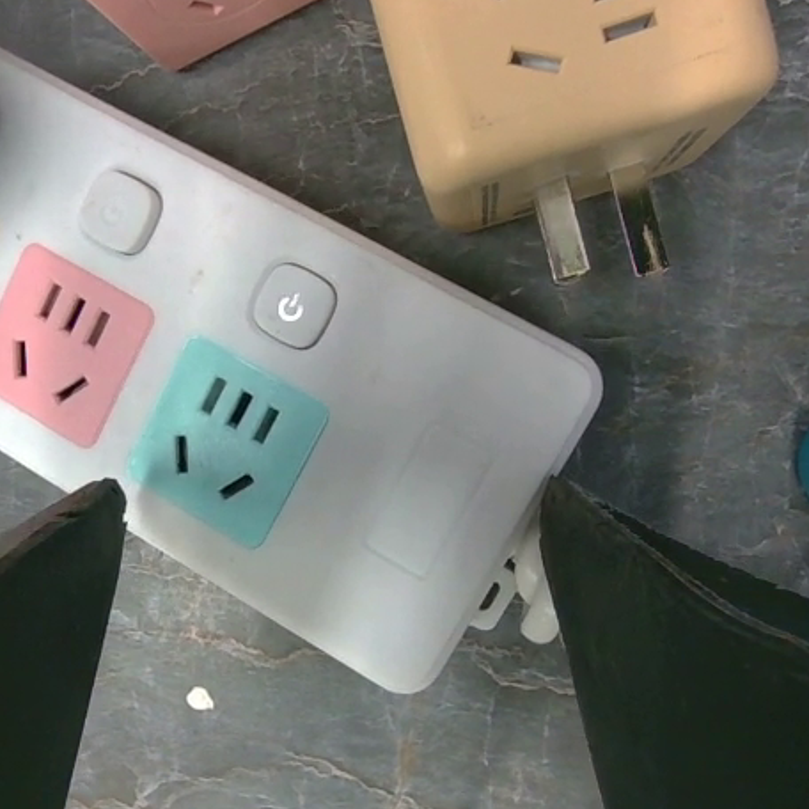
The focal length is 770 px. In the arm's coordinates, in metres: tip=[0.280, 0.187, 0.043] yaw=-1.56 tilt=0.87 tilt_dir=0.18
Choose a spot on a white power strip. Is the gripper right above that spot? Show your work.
White power strip: at (424, 497)
Going straight down, the gripper lands at: (334, 494)
Gap right in the image ~ 0.018 m
Gap up in the image ~ 0.000 m
Image right, in the arm's axes = (cos(yaw), sin(yaw)) = (cos(-1.56), sin(-1.56)) = (0.011, -1.000)
Image up, in the arm's axes = (-sin(yaw), cos(yaw)) = (1.000, 0.011)
Move = gap right * image right + gap up * image up = 0.018 * (0.011, -1.000) + 0.000 * (1.000, 0.011) = (0.000, -0.018) m
Goal = tip + move = (0.280, 0.187) + (0.000, -0.018) = (0.280, 0.169) m
Length of the move = sqrt(0.000**2 + (-0.018)**2) = 0.018 m
Lined up (within 0.02 m)? 0.018 < 0.02, so yes
